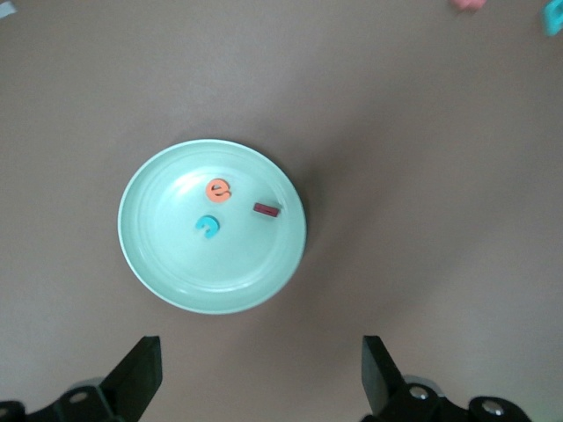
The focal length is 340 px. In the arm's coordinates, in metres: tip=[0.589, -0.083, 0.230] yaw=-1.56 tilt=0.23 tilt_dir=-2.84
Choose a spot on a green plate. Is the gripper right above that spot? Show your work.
Green plate: pixel (204, 270)
Going straight down, the gripper lands at: (260, 209)
Offset right in the image ~ -0.067 m
Offset up in the image ~ -0.070 m
Image right, in the arm's axes = (cos(yaw), sin(yaw)) = (cos(-1.56), sin(-1.56)) = (0.011, -1.000)
Image up, in the arm's axes = (-sin(yaw), cos(yaw)) = (1.000, 0.011)
Move = offset right * image right + offset up * image up = -0.067 * (0.011, -1.000) + (-0.070) * (1.000, 0.011) = (-0.071, 0.066) m
Goal = tip + move = (0.589, -0.083) + (-0.071, 0.066) = (0.518, -0.017) m
Length of the move = sqrt((-0.071)**2 + 0.066**2) = 0.097 m
Lined up (within 0.02 m)? 0.097 >= 0.02, so no
